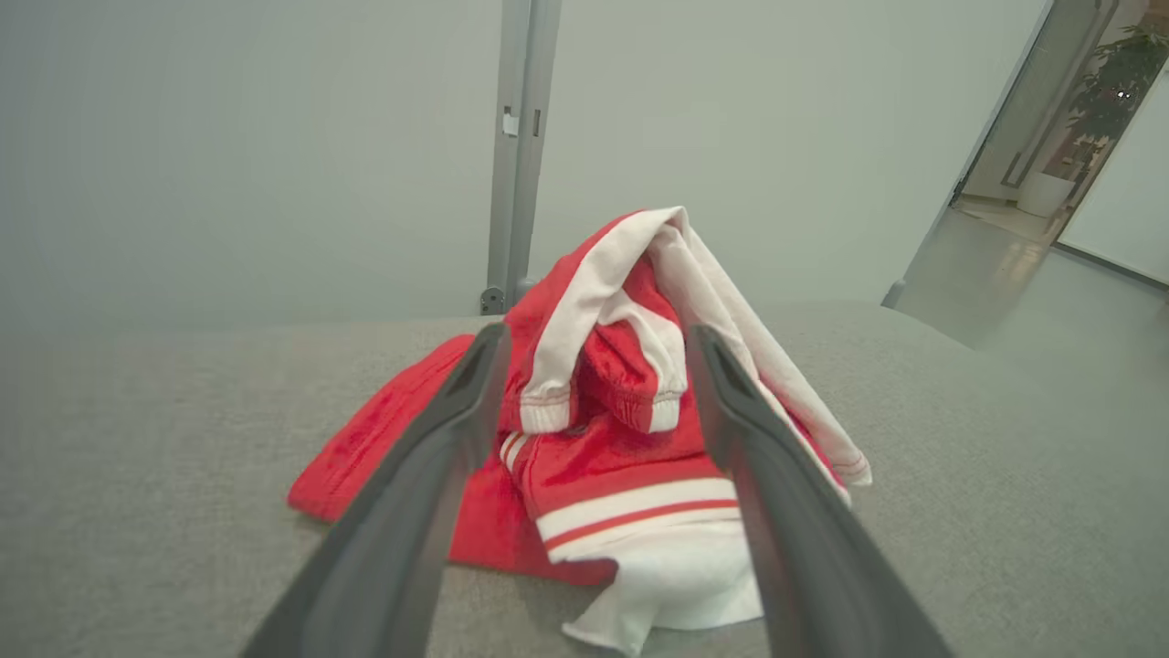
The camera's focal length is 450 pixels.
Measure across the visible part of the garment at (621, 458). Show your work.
Actual size ≈ 18.2 cm
Edges: (513, 309), (740, 620)
Size in the image = √((740 - 513)² + (620 - 309)²) = 385 px
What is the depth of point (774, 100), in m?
0.727
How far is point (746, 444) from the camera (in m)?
0.073
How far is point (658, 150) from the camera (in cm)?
70.3
